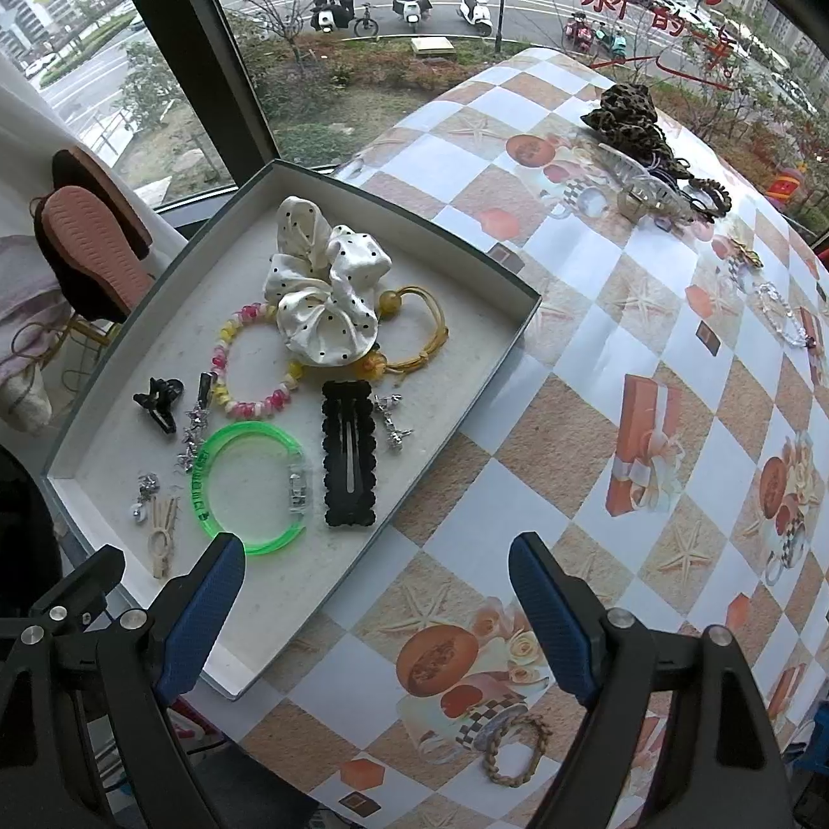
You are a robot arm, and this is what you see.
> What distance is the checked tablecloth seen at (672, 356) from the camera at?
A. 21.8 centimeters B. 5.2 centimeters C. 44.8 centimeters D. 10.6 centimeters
A
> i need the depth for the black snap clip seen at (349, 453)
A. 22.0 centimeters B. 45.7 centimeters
A
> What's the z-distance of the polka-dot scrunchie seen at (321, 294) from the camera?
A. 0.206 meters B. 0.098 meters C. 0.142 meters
A
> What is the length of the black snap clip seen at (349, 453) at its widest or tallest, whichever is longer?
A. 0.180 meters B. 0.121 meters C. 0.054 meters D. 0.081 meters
D
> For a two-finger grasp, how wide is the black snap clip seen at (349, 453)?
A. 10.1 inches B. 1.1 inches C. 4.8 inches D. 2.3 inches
B
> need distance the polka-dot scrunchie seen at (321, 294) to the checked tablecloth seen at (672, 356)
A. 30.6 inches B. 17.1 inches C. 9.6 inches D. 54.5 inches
C
